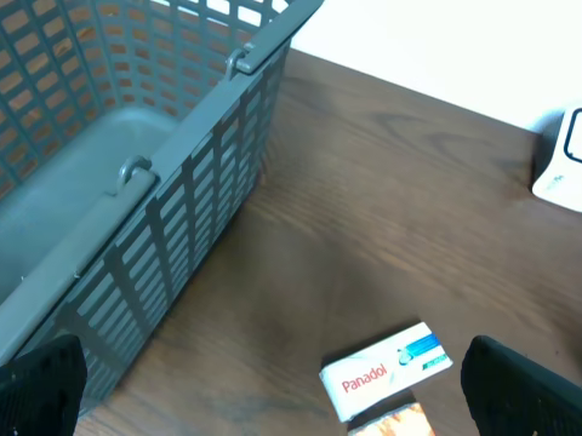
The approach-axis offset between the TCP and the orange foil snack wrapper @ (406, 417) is 18.0 centimeters.
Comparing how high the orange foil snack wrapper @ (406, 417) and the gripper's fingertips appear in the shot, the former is lower.
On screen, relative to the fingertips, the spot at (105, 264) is higher.
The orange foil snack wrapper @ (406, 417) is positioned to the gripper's right.
